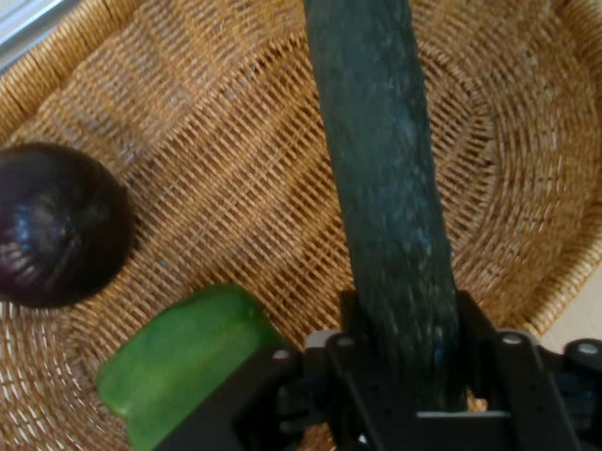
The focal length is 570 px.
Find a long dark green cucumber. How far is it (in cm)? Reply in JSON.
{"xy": [382, 179], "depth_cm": 15.3}
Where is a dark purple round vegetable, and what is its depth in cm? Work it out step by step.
Position in the image: (57, 235)
Edges: (66, 147), (66, 305)
Apparent size = 305 − 147 = 158 px
Real size ≈ 7.8 cm
Distance = focal length × real size ÷ apparent size = 570 × 7.8 ÷ 158 = 28.1 cm
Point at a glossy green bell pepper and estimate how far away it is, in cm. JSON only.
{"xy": [183, 371], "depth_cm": 23.6}
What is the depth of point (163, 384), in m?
0.235
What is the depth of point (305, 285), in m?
0.305
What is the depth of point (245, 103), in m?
0.338
